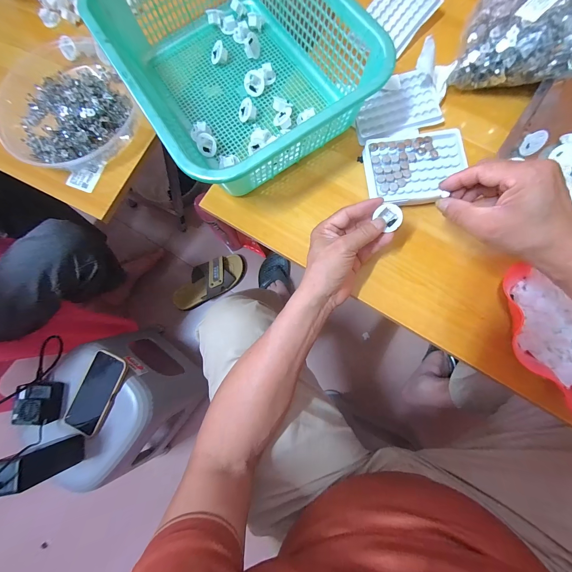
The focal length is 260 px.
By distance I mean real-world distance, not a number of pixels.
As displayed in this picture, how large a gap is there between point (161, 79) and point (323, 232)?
402 millimetres

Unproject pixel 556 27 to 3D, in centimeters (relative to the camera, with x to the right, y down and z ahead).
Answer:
(33.7, -32.2, 31.9)

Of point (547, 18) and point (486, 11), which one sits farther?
point (486, 11)

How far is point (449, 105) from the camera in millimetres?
409

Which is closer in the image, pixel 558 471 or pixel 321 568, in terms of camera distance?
pixel 321 568

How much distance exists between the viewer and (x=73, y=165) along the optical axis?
1.389 ft

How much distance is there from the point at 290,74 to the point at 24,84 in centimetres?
46.2

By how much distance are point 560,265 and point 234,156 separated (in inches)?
16.19

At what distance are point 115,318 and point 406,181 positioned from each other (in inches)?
35.91

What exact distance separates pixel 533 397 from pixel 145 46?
77.0cm

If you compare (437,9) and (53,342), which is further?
(53,342)

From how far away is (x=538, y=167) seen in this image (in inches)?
8.58

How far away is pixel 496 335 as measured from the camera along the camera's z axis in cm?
33.3

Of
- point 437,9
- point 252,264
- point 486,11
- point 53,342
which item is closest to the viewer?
point 486,11

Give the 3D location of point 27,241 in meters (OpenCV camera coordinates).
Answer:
(-0.497, -0.085, 0.492)

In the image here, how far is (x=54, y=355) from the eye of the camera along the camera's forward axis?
23.37 inches

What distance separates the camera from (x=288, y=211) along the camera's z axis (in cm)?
39.2

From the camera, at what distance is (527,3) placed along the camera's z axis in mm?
333

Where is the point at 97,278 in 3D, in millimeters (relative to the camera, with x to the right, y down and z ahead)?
(-544, -20, 742)

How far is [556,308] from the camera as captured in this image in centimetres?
29.7

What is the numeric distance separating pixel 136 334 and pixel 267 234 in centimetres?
57.5

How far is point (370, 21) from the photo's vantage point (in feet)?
1.04

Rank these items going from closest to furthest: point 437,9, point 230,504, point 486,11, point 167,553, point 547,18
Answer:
point 167,553
point 230,504
point 547,18
point 486,11
point 437,9
